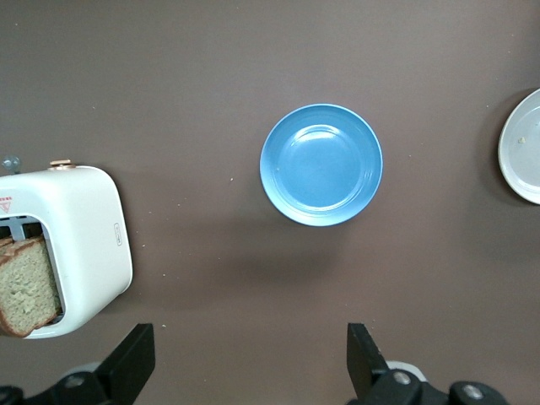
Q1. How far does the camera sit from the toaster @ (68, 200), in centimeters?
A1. 43.0 cm.

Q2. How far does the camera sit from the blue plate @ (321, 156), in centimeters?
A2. 54.5 cm.

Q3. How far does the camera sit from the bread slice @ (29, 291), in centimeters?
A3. 39.9 cm.

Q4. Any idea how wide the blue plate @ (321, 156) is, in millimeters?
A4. 198 mm.

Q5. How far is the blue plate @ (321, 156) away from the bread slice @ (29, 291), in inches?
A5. 17.7 in.

